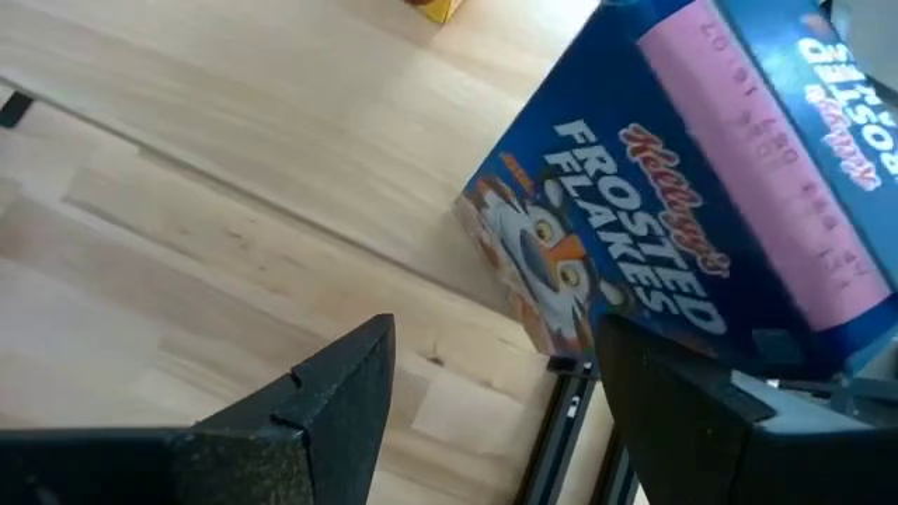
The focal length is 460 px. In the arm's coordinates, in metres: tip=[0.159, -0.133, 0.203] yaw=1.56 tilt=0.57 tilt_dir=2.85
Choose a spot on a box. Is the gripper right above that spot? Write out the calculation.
Box: pixel (678, 202)
Spot straight below the gripper: (417, 337)
Error right in the picture ≈ 0.022 m
Error up in the picture ≈ 0.022 m
Picture right, in the arm's axes = (cos(yaw), sin(yaw)) = (cos(1.56), sin(1.56)) = (0.011, 1.000)
Picture up, in the arm's axes = (-sin(yaw), cos(yaw)) = (-1.000, 0.011)
Move = error right × picture right + error up × picture up = 0.022 × (0.011, 1.000) + 0.022 × (-1.000, 0.011) = (-0.022, 0.022) m
New position = tip + move = (0.159, -0.133) + (-0.022, 0.022) = (0.137, -0.111) m
Length of the move = √((-0.022)² + 0.022²) = 0.031 m
Lined up (within 0.02 m)? 0.031 ≥ 0.02, so no
